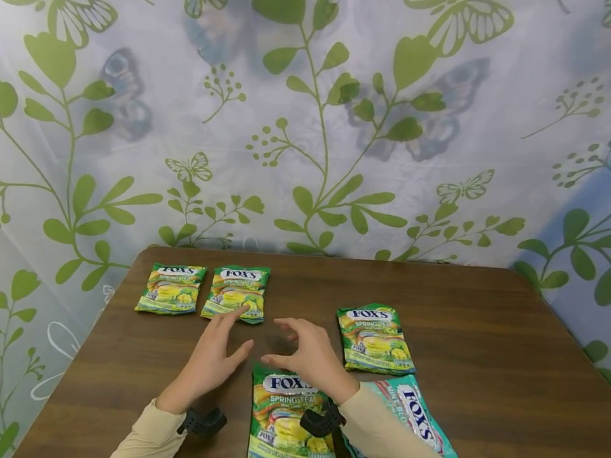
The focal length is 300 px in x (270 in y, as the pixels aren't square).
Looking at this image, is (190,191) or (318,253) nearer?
(190,191)

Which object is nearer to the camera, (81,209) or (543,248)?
(81,209)

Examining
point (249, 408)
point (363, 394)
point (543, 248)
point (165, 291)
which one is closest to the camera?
point (363, 394)

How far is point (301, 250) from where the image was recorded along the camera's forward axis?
2.765 ft

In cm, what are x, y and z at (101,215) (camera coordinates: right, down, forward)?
(-48.2, -3.7, 66.2)

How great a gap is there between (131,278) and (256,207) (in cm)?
35.6

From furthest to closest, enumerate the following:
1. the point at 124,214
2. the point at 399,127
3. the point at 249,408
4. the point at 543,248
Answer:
the point at 543,248 → the point at 124,214 → the point at 399,127 → the point at 249,408

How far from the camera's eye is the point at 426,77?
51.0cm

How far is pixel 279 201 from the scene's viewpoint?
729 mm

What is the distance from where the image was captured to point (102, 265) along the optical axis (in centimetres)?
70.3

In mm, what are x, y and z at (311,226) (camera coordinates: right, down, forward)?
(15, -8, 775)

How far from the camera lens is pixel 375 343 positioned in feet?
1.956

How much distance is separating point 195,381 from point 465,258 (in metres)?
0.738

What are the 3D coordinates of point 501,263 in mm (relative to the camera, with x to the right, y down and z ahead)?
(514, 102, 847)

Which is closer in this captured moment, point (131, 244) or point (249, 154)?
point (249, 154)

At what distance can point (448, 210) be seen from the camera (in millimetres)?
727

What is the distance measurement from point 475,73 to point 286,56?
30.6cm

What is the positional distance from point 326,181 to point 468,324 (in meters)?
0.468

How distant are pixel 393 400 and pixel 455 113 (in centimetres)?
55.3

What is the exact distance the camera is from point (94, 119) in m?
0.537

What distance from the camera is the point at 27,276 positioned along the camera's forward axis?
0.492 meters

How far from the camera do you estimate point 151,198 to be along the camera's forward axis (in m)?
0.723

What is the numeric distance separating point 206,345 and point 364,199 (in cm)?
47.1
